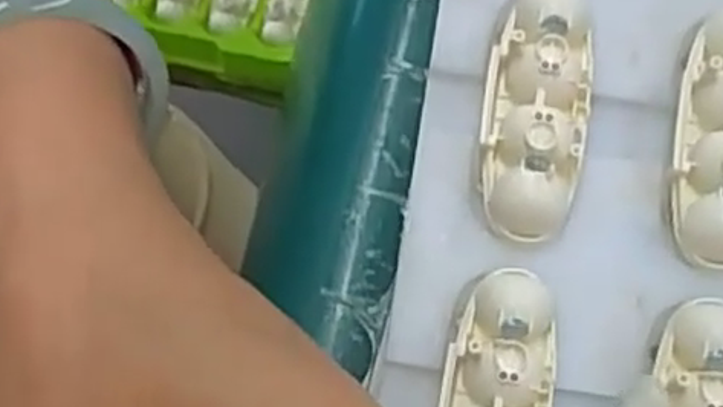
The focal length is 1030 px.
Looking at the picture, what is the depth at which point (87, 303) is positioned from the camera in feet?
0.570

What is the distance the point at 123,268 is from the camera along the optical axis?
17.9 centimetres

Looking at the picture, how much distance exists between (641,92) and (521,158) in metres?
0.042

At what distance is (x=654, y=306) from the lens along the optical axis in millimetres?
242

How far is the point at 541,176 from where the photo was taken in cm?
23.6

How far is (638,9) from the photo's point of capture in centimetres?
26.6

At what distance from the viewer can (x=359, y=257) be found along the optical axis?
0.876ft

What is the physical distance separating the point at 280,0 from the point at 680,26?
35.0cm

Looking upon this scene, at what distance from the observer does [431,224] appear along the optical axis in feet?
0.814

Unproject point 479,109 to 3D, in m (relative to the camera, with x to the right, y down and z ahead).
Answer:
(0.029, -0.023, 0.257)

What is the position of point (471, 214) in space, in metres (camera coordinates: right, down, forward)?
(0.027, 0.003, 0.249)

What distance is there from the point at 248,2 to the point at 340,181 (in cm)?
33.6

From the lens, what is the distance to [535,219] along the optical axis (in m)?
0.239

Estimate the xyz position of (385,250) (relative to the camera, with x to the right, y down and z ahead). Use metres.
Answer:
(0.007, 0.012, 0.269)

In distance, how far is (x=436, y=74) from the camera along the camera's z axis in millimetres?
261

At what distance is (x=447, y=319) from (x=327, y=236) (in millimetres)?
44
